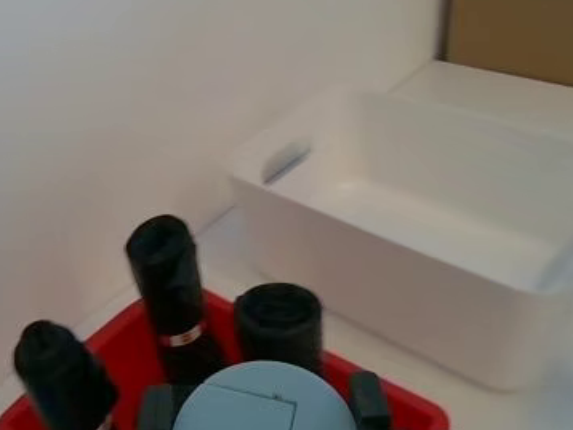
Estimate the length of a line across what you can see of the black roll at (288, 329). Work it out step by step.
Real size ~ 4.2 cm
Edge pixels: (239, 329), (320, 329)
Apparent size = 320 - 239 = 81 px
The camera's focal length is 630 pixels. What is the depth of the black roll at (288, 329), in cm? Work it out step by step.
Distance = focal length * real size / apparent size = 630 * 4.2 / 81 = 32.7 cm
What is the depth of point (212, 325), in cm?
48.0
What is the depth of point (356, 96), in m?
0.643
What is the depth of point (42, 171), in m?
0.494
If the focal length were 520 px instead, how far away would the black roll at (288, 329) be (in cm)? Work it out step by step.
Distance = focal length * real size / apparent size = 520 * 4.2 / 81 = 27.0 cm
